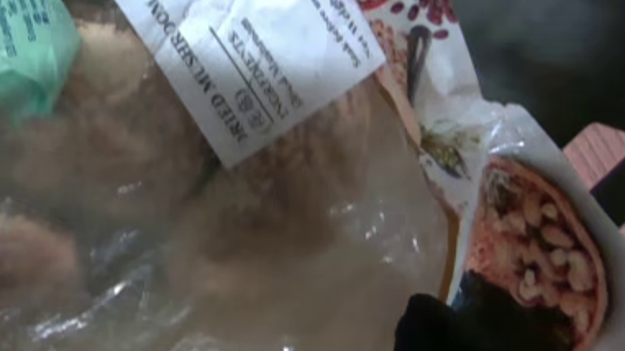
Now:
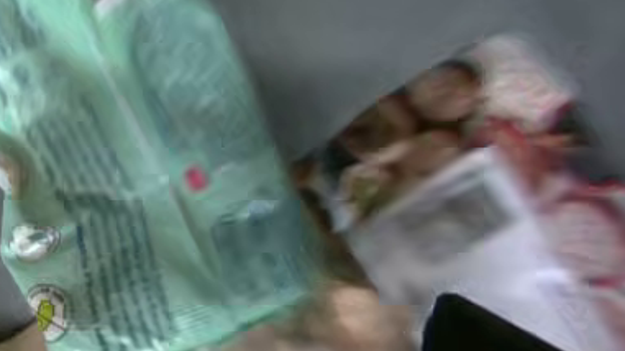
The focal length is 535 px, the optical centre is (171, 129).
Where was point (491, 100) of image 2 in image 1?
out of view
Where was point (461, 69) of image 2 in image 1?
out of view
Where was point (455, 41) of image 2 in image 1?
out of view
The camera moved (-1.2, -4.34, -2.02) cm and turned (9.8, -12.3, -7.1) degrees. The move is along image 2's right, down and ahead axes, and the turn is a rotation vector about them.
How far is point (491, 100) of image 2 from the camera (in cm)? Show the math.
Match in image 1: out of view, so can't triangulate
Estimated depth ≈ 13.3 cm
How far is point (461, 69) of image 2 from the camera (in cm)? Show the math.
Match in image 1: out of view, so can't triangulate
Estimated depth ≈ 13.4 cm
